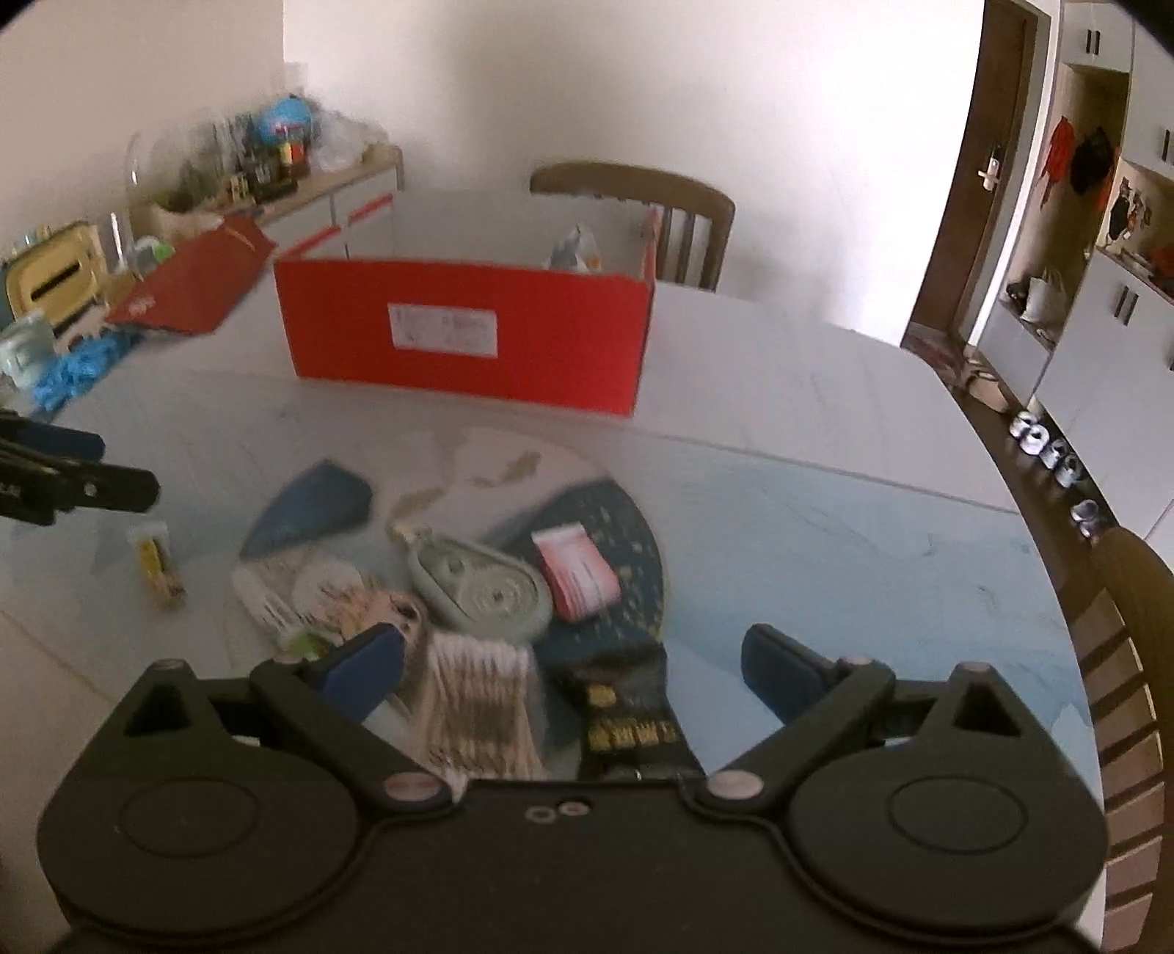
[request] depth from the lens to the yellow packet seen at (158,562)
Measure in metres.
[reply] Its depth is about 0.242 metres.
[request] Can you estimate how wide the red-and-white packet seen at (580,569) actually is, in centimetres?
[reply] Just about 3.0 centimetres.
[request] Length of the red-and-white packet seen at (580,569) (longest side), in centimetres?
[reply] close to 4.6 centimetres
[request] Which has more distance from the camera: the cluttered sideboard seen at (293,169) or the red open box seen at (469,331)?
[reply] The cluttered sideboard is the more distant one.
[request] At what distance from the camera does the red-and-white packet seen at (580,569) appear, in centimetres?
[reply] Approximately 25.8 centimetres.
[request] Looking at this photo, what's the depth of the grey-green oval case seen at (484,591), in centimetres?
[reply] The camera is 25.6 centimetres from the grey-green oval case seen at (484,591).
